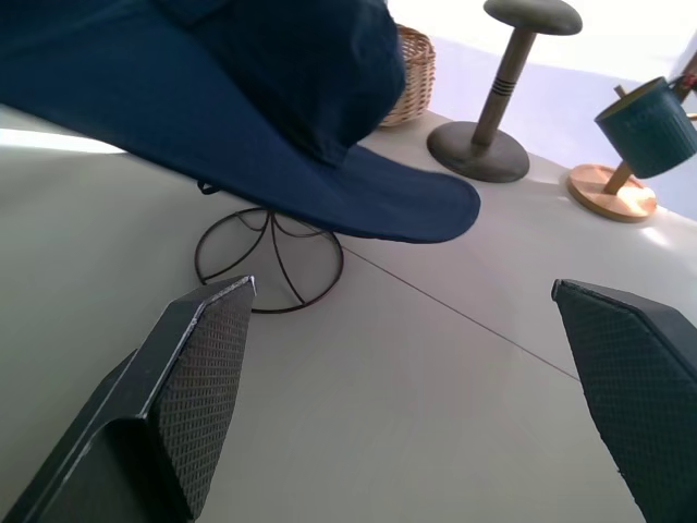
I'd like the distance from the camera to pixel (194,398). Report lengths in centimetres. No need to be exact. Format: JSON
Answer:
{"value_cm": 7}
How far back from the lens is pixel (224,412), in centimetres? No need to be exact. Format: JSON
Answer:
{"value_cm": 8}
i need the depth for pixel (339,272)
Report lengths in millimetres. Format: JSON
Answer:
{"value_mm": 445}
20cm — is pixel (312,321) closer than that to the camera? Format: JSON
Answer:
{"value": false}
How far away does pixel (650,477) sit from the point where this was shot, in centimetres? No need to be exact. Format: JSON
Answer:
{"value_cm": 7}
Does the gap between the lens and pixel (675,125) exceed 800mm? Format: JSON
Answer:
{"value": false}
